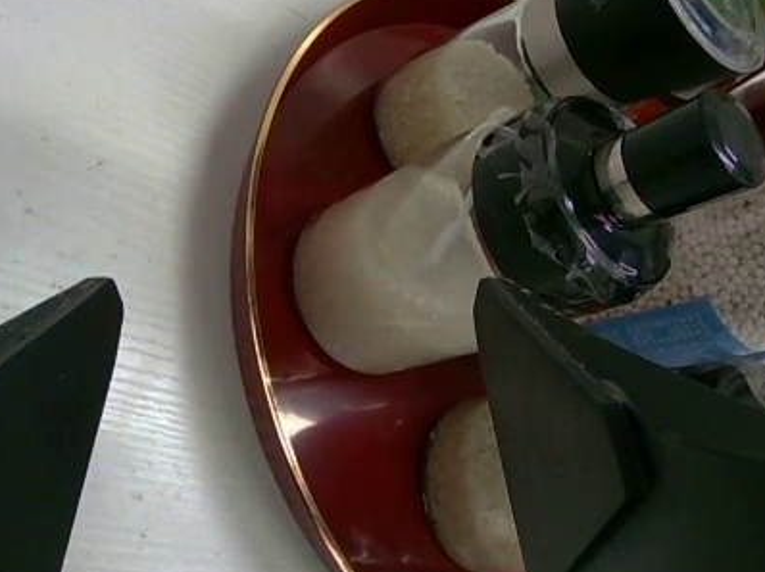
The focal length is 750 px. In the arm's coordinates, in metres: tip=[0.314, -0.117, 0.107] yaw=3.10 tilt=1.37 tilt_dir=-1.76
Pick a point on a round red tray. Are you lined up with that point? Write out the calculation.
Round red tray: at (343, 432)
Spot straight below the gripper: (111, 381)
Error right in the picture ≈ 0.082 m
Error up in the picture ≈ -0.007 m
Picture right, in the arm's axes = (cos(yaw), sin(yaw)) = (cos(3.10), sin(3.10)) = (-0.999, 0.042)
Picture up, in the arm's axes = (-sin(yaw), cos(yaw)) = (-0.042, -0.999)
Move = error right · picture right + error up · picture up = 0.082 · (-0.999, 0.042) + (-0.007) · (-0.042, -0.999) = (-0.082, 0.010) m
Goal = tip + move = (0.314, -0.117) + (-0.082, 0.010) = (0.232, -0.107) m
Distance to move = √((-0.082)² + 0.010²) = 0.083 m
Lined up (within 0.02 m)? 0.083 ≥ 0.02, so no
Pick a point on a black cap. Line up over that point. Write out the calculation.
Black cap: at (702, 152)
Spot straight below the gripper: (111, 381)
Error right in the picture ≈ 0.072 m
Error up in the picture ≈ 0.033 m
Picture right, in the arm's axes = (cos(yaw), sin(yaw)) = (cos(3.10), sin(3.10)) = (-0.999, 0.042)
Picture up, in the arm's axes = (-sin(yaw), cos(yaw)) = (-0.042, -0.999)
Move = error right · picture right + error up · picture up = 0.072 · (-0.999, 0.042) + 0.033 · (-0.042, -0.999) = (-0.073, -0.030) m
Goal = tip + move = (0.314, -0.117) + (-0.073, -0.030) = (0.241, -0.147) m
Distance to move = √((-0.073)² + (-0.030)²) = 0.079 m
Lined up to begin with (within 0.02 m)? 0.079 ≥ 0.02, so no
